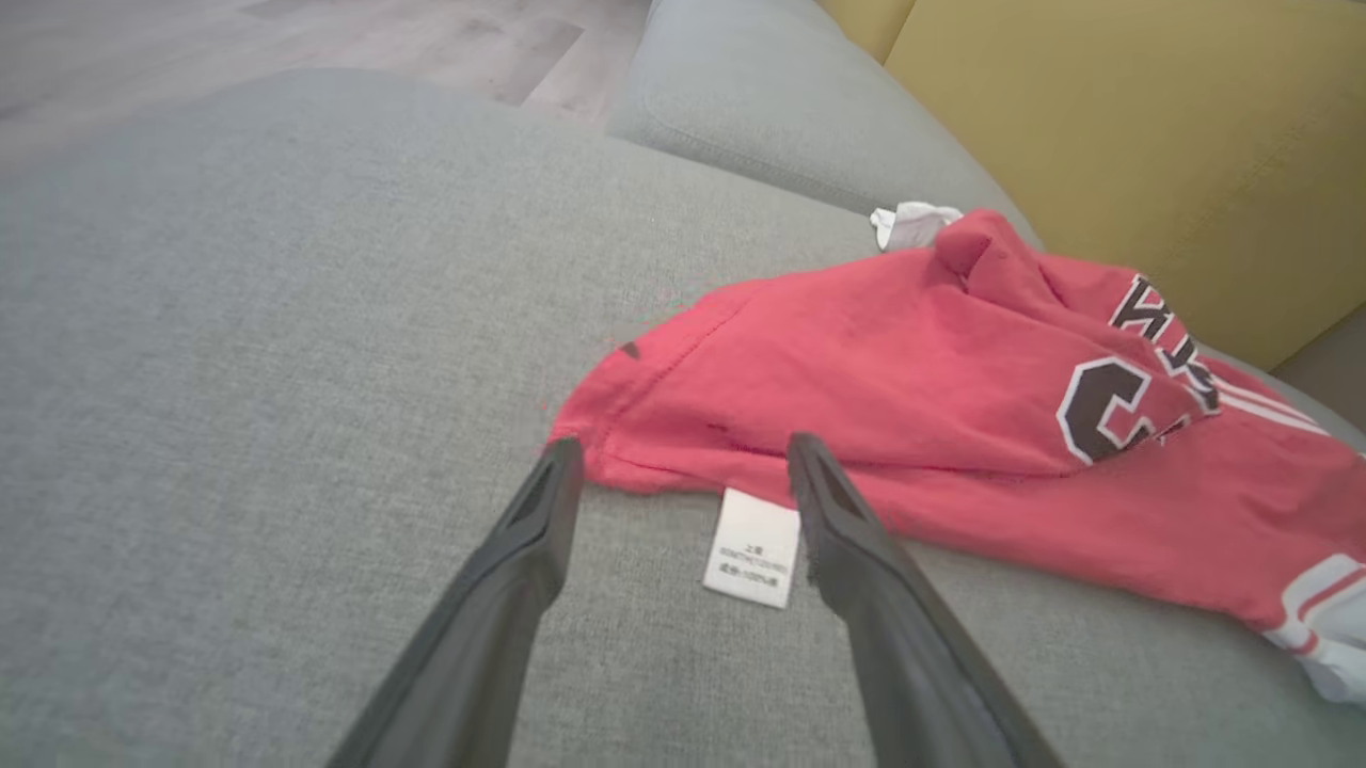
the white label - width (centimetres): 2.6
measured depth of the white strip located at 1254,409 (centimetres): 28.1
